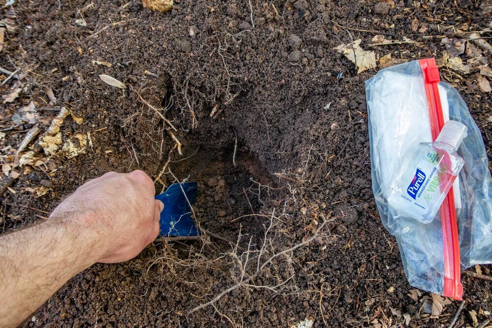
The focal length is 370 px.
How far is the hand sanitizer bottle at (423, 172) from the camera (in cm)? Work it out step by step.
Opposite edges: (458, 121), (404, 216)
True size ≈ 8.8 cm
Size in pixels = sqrt((458 - 404)^2 + (216 - 121)^2) = 109 px
Distance from the camera = focal length * true size / size in pixels = 370 * 8.8 / 109 = 29.9 cm
